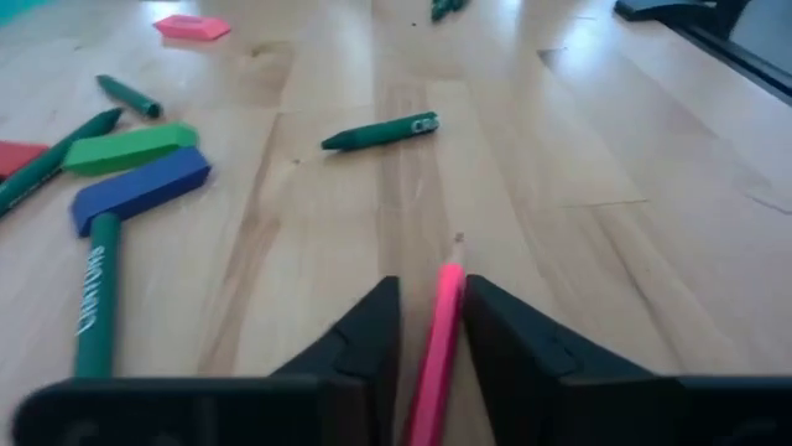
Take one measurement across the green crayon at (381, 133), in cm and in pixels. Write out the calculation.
Actual size ≈ 5.5 cm
Edges: (321, 147), (438, 120)
Apparent size = √((438 - 321)² + (147 - 120)²) = 120 px
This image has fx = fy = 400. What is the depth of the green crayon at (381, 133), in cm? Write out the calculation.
Depth = focal length · actual size / apparent size = 400 · 5.5 / 120 = 18.3 cm
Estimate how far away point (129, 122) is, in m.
0.206
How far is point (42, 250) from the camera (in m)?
0.144
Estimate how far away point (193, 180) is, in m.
0.162
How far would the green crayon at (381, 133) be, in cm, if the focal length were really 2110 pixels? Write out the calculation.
Depth = focal length · actual size / apparent size = 2110 · 5.5 / 120 = 96.7 cm
